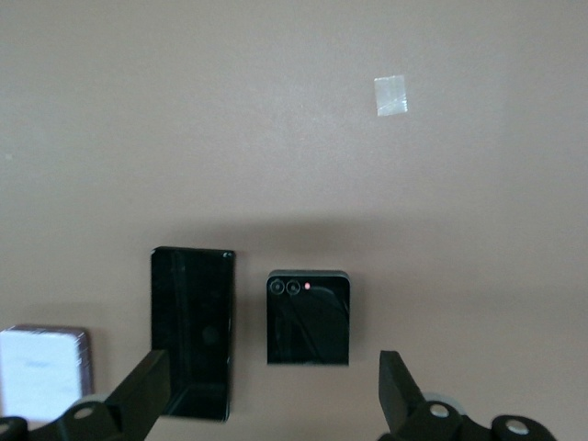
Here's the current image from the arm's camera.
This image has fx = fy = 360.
Between the long slim black phone seen at column 192, row 332 and the pale phone seen at column 43, row 373, the object the gripper's fingertips would have to travel farther to reach is the pale phone.
Moving the long slim black phone seen at column 192, row 332 over to the small folded black phone seen at column 308, row 317 requires a horizontal shift in the frame to the right.
